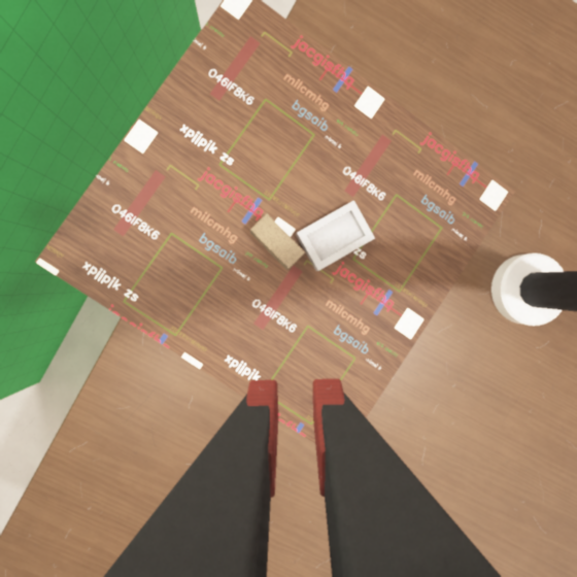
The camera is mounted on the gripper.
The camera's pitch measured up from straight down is 5 deg.
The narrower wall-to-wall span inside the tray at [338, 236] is 35mm.
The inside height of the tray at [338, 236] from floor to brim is 8mm.
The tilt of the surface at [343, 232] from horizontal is 0 deg.
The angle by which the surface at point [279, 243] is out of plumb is 90 deg.
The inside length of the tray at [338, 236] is 62mm.
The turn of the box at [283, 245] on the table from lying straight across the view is 45 deg.
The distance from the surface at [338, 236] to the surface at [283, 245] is 74mm.
